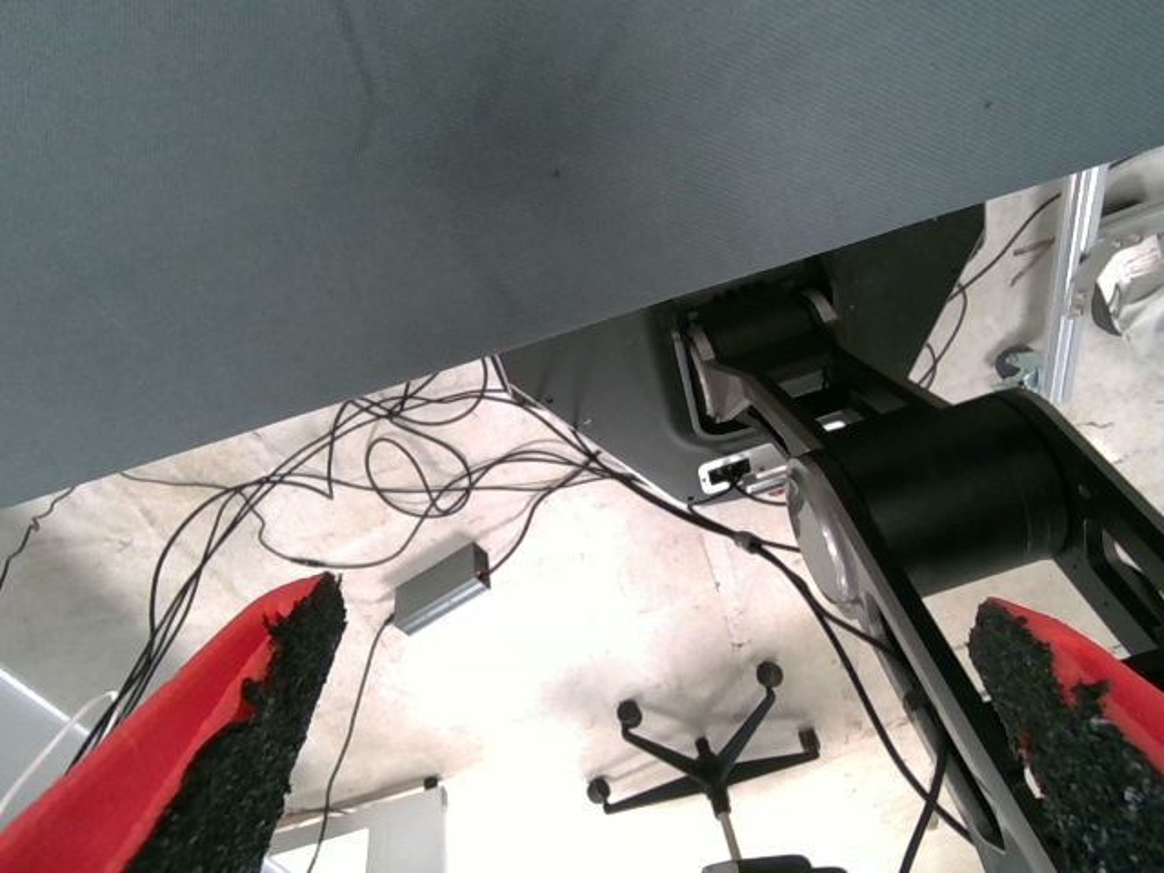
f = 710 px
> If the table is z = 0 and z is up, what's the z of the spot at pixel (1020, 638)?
12.5 centimeters
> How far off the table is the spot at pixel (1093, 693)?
13.6 centimeters
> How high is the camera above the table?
17.0 centimeters
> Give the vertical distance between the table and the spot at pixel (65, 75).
0.0 centimeters
